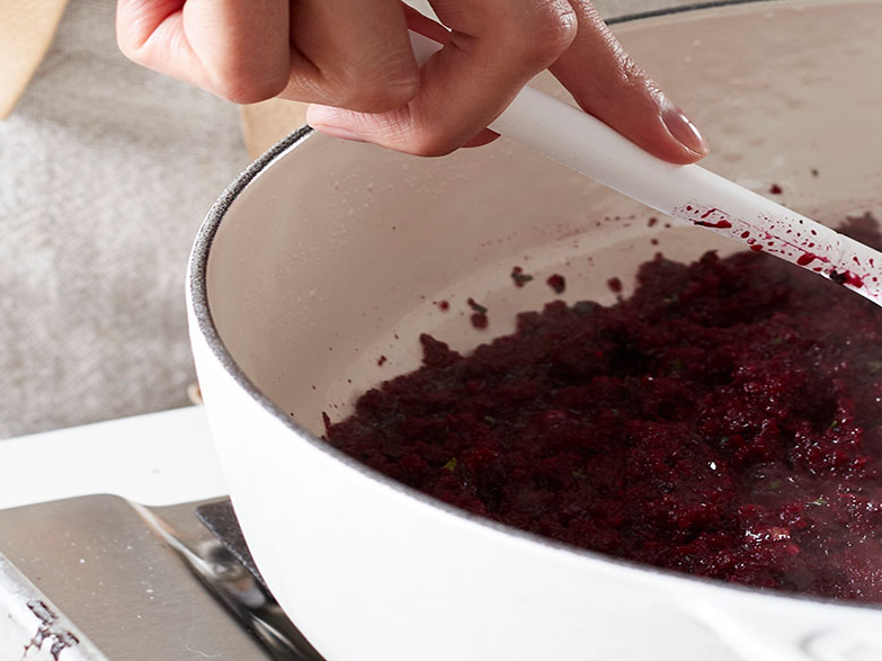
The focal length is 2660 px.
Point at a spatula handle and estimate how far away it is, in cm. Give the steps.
Location: (626, 161)
Endpoints: (500, 113), (793, 217)
Apparent size = √((793 - 500)² + (217 - 113)²) = 311 px
Physical size ≈ 6.7 cm
Distance = focal length · physical size / apparent size = 2660 · 6.7 / 311 = 57.3 cm
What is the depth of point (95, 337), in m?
0.809
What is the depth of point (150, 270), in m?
0.801
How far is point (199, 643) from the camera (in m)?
0.518
